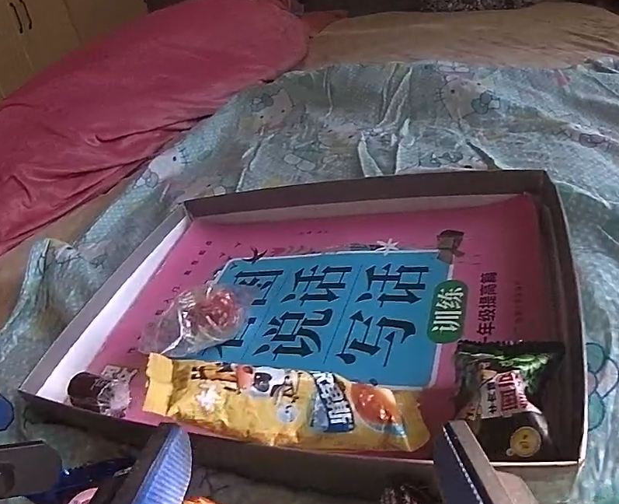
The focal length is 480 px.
In this image, the depth of the spot at pixel (43, 469) is roughly 13.8 centimetres.
The distance of the spot at pixel (43, 469) from the spot at pixel (92, 118) is about 68.7 centimetres.
The spot at pixel (300, 15) has a depth from the camera of 187.3 centimetres.
Seen from the camera, the spot at pixel (74, 16) lies further off than the spot at pixel (68, 67) by about 171.4 centimetres.
Comparing the spot at pixel (92, 118) with the spot at pixel (468, 497), the object at greater depth is the spot at pixel (92, 118).
The depth of the spot at pixel (466, 37) is 96.4 centimetres.
